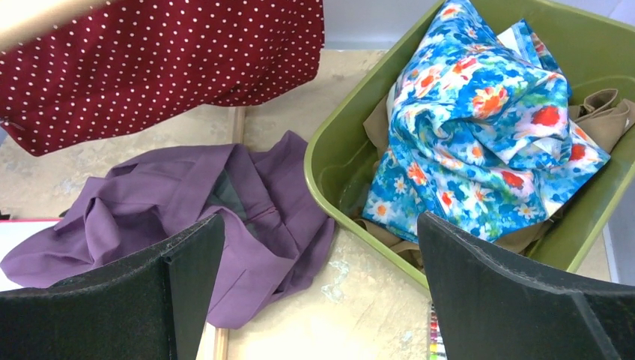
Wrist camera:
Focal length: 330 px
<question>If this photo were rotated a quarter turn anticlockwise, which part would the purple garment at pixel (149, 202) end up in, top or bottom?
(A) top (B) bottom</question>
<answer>(B) bottom</answer>
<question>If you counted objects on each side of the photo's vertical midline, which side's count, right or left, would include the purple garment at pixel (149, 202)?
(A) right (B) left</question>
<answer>(B) left</answer>
